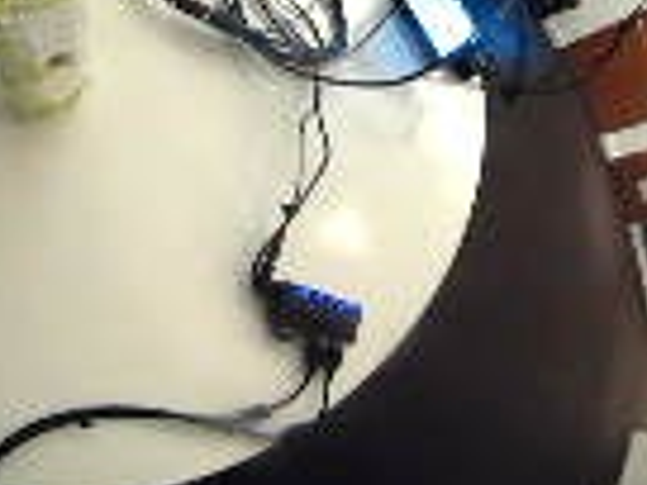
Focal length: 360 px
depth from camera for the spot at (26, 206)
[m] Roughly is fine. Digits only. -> 0.20
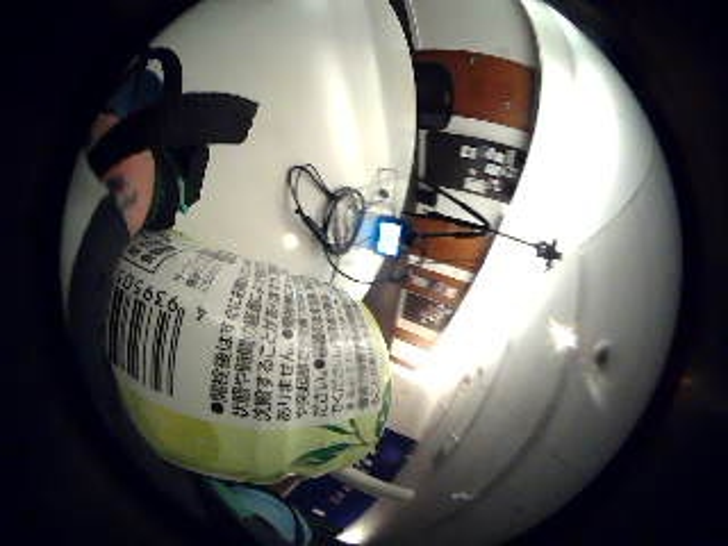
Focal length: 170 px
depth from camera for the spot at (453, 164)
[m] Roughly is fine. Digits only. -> 2.76
